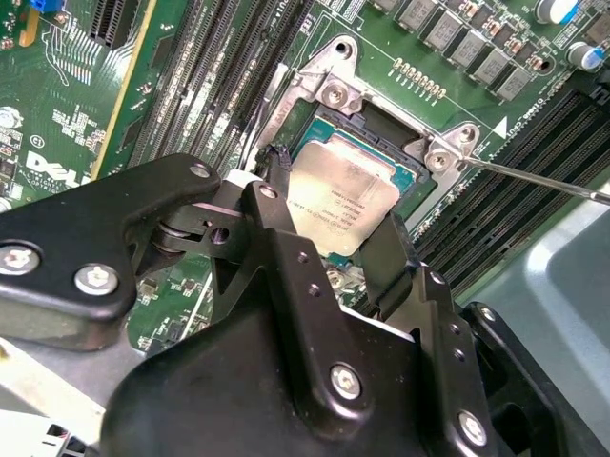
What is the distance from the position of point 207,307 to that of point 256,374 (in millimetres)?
139

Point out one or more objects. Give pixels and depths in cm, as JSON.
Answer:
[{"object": "open socket", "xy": [335, 92], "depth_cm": 12.8}]

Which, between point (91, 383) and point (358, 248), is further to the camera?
point (358, 248)

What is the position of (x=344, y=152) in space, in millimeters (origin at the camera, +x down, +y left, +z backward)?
(-26, -15, -138)

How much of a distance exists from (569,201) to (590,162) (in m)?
0.02

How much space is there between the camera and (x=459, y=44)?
0.392ft

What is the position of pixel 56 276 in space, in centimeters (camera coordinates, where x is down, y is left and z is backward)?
(0.8, 4.0, -6.0)

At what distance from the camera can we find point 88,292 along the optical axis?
0.06m

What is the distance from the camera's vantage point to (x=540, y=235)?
6.59 inches

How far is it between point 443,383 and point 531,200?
0.366 feet

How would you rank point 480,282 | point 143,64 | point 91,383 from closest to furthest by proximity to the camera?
1. point 91,383
2. point 143,64
3. point 480,282

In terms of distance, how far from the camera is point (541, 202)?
15.6 cm

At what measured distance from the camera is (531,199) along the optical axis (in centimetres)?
15.5

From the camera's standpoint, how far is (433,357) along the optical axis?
0.275ft

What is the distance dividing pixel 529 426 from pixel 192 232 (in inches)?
3.92

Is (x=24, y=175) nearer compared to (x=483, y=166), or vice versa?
(x=483, y=166)

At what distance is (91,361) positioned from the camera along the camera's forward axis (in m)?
0.06

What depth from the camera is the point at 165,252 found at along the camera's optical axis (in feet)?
0.36
